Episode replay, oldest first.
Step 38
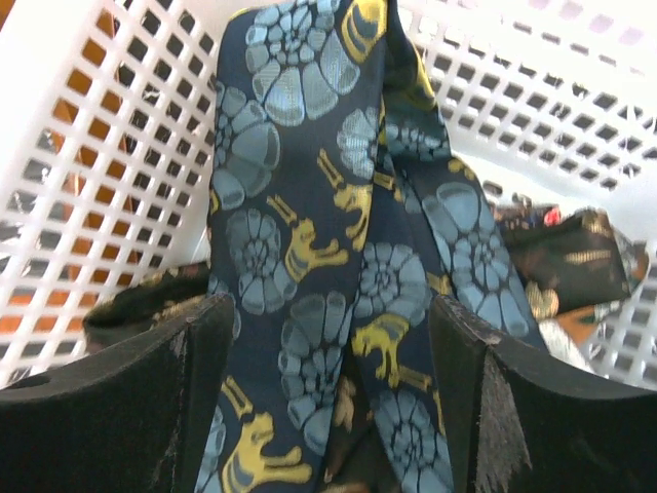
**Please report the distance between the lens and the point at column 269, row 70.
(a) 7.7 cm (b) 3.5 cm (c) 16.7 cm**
c

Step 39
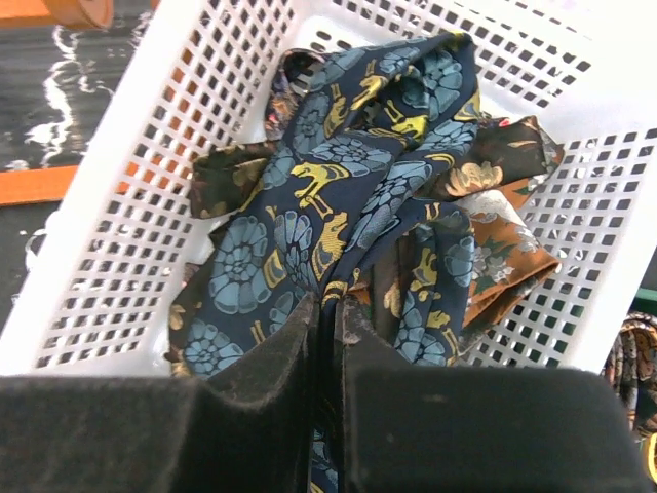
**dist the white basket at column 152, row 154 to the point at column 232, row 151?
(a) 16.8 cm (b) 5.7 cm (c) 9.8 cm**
b

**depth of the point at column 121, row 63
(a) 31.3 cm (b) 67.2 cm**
a

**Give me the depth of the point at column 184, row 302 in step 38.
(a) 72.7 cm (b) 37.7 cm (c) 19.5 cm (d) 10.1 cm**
c

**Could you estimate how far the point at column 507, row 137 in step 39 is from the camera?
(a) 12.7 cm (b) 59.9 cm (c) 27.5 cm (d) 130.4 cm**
c

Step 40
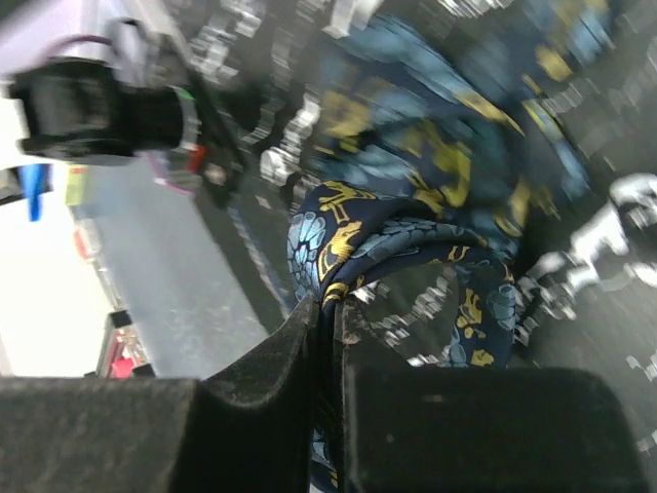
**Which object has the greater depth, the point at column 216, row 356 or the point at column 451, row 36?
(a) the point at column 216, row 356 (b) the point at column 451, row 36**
a

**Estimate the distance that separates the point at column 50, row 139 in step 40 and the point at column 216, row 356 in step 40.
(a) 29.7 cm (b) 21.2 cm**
a

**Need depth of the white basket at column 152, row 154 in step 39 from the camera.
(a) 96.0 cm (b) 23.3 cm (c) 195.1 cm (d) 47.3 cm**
b

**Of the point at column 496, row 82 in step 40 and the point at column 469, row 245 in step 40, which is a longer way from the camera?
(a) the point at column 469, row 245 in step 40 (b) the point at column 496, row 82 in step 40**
b

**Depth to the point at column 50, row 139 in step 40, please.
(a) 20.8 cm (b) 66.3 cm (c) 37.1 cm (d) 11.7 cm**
c

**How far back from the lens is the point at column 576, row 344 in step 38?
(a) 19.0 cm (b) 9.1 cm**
a

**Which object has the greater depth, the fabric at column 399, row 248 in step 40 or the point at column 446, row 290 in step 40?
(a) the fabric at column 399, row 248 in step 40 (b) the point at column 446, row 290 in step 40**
b

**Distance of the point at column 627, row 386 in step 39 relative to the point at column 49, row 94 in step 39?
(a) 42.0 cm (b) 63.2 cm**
a

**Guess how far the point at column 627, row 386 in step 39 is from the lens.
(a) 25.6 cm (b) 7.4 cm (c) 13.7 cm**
a

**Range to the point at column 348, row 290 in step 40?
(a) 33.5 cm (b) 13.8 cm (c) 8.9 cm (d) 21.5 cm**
b

